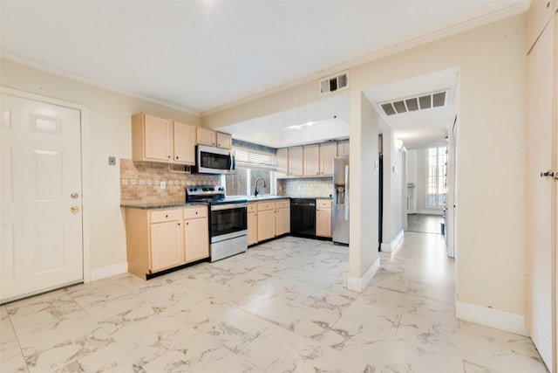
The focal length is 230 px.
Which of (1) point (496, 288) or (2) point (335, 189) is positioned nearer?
(1) point (496, 288)

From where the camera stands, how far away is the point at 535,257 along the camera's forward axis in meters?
1.55

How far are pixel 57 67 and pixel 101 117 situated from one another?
624 millimetres

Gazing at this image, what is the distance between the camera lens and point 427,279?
9.31ft

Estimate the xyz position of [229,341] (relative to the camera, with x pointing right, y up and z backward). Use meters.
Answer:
(-0.37, -1.15, -1.71)

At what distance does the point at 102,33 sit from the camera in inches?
78.7

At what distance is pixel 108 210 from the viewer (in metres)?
3.03

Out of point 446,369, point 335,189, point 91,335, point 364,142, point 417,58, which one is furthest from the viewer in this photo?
point 335,189

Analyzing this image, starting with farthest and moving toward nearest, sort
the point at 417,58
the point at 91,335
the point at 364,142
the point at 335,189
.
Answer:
the point at 335,189 → the point at 364,142 → the point at 417,58 → the point at 91,335

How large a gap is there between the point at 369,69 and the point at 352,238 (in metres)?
1.82

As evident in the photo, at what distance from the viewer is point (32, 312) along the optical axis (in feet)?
7.05

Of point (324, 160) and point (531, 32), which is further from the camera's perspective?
point (324, 160)

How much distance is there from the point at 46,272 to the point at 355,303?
3.35 meters

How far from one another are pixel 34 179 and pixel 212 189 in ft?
7.33

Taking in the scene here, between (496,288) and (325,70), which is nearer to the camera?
(496,288)

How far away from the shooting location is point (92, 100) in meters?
2.90

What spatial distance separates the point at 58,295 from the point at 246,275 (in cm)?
202

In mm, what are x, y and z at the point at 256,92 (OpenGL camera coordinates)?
(-315, 1334, -3248)

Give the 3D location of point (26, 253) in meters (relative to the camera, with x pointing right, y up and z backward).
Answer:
(-2.67, -0.71, -2.43)

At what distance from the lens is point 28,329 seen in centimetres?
188

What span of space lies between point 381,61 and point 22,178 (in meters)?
3.91

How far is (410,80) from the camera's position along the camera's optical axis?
2.21 meters

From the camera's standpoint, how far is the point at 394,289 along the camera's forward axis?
2.56m
